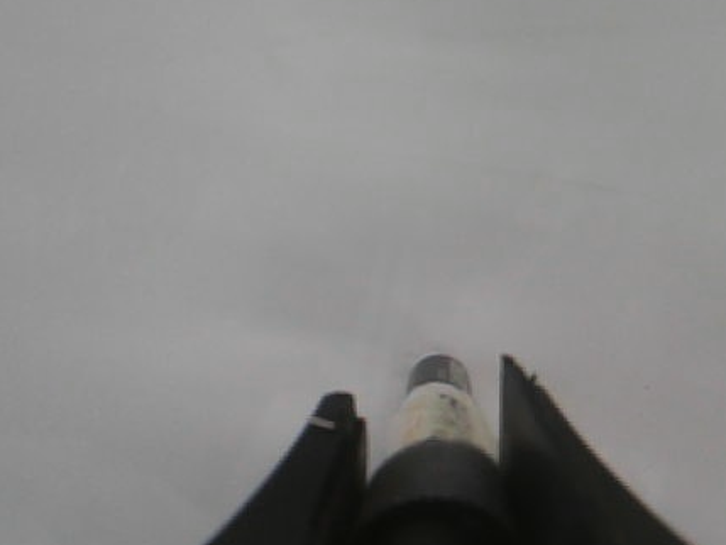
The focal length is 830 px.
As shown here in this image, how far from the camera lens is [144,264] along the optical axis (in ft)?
0.794

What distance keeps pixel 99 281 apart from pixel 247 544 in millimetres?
184

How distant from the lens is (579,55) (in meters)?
0.197

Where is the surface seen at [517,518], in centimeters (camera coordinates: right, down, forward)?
(1.5, 2.4, 8.1)

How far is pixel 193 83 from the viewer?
22.1 centimetres

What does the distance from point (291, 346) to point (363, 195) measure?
1.95 inches

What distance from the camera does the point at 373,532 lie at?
8.0 cm

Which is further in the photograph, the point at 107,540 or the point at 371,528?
the point at 107,540

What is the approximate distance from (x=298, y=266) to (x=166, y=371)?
0.055 meters

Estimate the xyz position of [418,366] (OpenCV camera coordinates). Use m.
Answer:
(0.015, 0.025, 0.223)

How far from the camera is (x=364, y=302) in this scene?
22.4 centimetres

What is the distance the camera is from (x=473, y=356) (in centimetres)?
21.9

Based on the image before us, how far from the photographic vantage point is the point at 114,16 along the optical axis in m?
0.226

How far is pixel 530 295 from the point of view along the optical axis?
208 millimetres

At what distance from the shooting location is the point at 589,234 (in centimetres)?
20.0

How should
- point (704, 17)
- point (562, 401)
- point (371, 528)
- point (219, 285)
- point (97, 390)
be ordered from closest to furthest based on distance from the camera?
point (371, 528) < point (704, 17) < point (562, 401) < point (219, 285) < point (97, 390)

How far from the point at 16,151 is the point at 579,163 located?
15.8 cm

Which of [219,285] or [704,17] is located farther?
[219,285]

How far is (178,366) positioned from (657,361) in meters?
0.134

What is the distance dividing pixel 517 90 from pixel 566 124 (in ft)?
0.048

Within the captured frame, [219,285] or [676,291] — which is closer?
[676,291]

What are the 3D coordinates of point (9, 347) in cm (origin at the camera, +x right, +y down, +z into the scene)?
(-10.6, 2.2, 26.3)

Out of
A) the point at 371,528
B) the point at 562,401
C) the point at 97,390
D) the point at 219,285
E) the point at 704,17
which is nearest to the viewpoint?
the point at 371,528
